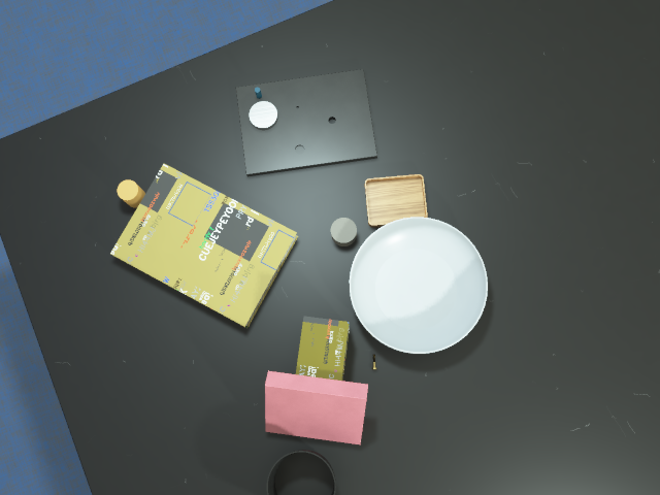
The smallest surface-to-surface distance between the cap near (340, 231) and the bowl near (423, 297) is 0.8 inches.
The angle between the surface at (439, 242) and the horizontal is 32°.
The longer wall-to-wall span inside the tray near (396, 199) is 3.2 inches.
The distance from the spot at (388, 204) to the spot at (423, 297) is 5.7 inches.
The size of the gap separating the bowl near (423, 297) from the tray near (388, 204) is 0.5 inches.
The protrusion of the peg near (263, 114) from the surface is 0.4 inches.
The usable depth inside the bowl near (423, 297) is 1.7 inches.
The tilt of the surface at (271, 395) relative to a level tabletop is 54°.
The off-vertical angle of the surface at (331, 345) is 90°.
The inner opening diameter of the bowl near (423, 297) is 7.2 inches.
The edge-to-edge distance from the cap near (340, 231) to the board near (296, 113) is 3.4 inches.
